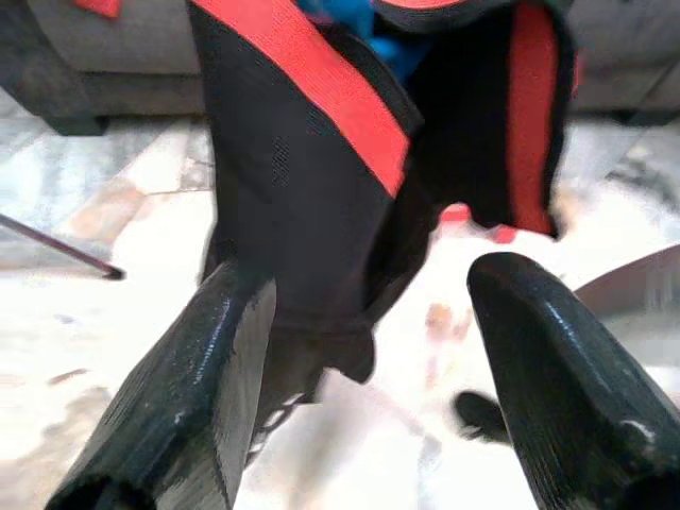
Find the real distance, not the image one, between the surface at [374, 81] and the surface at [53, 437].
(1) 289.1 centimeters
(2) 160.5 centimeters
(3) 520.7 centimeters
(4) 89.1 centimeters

(4) 89.1 centimeters

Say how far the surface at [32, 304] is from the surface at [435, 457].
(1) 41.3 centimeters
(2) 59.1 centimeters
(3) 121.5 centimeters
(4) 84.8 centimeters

(4) 84.8 centimeters

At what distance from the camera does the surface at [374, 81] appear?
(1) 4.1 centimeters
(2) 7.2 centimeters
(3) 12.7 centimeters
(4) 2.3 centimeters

(3) 12.7 centimeters

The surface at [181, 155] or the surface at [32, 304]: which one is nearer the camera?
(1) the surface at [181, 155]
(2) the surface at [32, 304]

(2) the surface at [32, 304]

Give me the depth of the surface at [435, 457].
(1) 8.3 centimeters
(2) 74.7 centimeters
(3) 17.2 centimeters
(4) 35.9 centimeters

(2) 74.7 centimeters

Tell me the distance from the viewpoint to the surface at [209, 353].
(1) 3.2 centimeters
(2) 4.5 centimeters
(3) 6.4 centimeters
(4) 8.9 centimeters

(3) 6.4 centimeters

